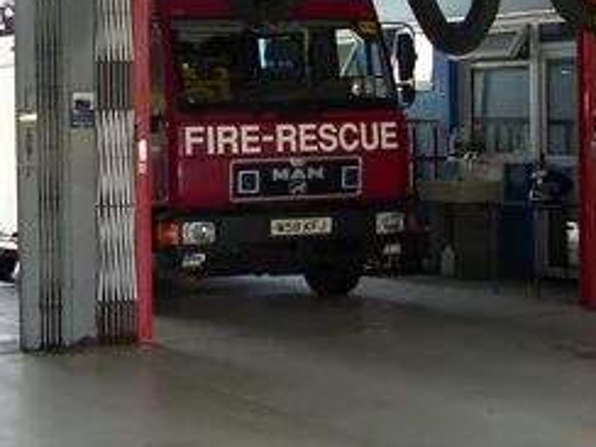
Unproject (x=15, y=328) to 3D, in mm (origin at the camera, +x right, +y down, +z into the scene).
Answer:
(-2002, 747, 11231)

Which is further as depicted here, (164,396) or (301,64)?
(301,64)

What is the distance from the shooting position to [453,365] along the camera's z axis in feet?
31.0

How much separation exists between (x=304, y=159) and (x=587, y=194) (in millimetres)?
2128

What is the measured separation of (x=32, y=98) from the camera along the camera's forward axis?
10.1 meters

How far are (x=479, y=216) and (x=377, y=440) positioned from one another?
6.84m

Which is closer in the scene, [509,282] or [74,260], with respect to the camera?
[74,260]

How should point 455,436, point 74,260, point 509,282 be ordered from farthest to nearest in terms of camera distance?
point 509,282, point 74,260, point 455,436

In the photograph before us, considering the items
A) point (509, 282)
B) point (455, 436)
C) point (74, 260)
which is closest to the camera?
point (455, 436)

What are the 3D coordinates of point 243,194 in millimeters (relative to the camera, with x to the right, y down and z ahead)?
(-400, -213, 11532)

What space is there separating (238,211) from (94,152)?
1544 millimetres

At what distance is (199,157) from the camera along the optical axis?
11.4m

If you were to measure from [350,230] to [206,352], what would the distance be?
84.5 inches

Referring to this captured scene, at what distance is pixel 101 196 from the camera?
33.8 feet

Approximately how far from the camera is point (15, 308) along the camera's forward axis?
1238cm

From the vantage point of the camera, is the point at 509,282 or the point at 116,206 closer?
the point at 116,206

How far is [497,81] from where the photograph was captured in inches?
570

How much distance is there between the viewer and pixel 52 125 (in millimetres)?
10177

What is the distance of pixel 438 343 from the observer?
33.9 ft

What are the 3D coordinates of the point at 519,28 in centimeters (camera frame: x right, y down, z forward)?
(192, -170, 1390)

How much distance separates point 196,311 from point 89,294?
2001 mm

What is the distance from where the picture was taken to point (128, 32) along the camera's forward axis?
10.3 meters

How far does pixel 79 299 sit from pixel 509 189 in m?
5.02
